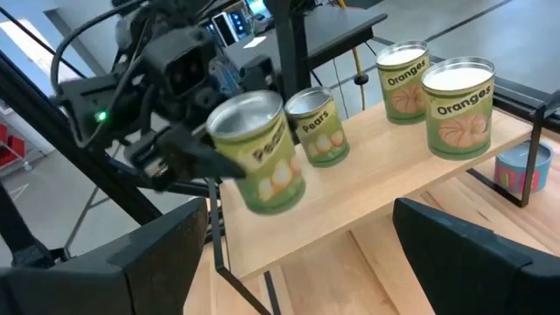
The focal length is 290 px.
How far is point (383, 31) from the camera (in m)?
3.274
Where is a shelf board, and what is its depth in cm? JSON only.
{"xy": [389, 169], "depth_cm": 37.1}
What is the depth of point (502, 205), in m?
0.427
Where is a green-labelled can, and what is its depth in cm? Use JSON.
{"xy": [458, 80], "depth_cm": 29.3}
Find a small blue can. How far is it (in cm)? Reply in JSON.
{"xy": [510, 170], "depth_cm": 40.9}
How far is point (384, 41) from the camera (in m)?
3.066
